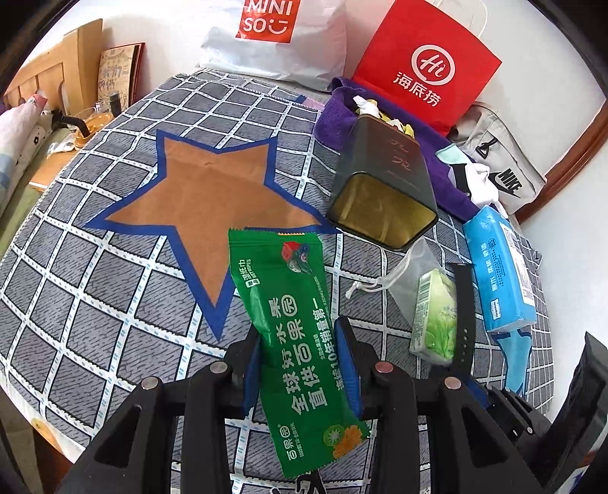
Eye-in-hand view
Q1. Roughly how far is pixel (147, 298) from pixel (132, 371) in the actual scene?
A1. Somewhere around 4.7 cm.

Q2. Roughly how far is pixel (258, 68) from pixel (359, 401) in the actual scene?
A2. Somewhere around 42.8 cm.

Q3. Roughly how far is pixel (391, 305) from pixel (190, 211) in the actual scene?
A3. Somewhere around 17.2 cm.

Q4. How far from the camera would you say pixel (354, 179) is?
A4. Roughly 15.2 cm.

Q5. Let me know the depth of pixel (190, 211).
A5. It's about 15.6 cm away.

